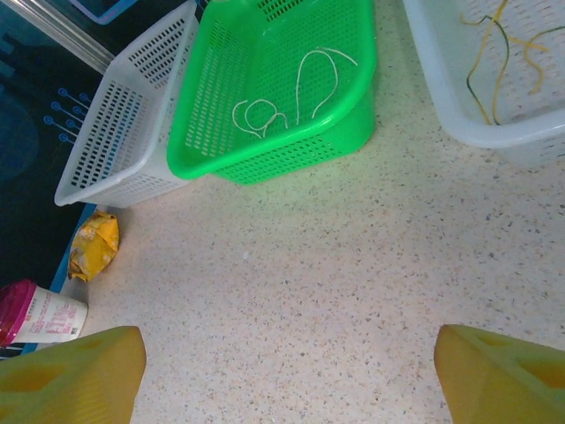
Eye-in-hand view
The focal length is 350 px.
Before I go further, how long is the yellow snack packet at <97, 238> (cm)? 11.4cm.
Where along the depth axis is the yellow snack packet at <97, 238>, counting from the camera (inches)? 22.2in.
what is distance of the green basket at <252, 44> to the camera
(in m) 0.572m.
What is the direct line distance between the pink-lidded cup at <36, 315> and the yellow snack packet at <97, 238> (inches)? 5.4in.
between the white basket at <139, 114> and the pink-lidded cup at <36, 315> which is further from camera The white basket.
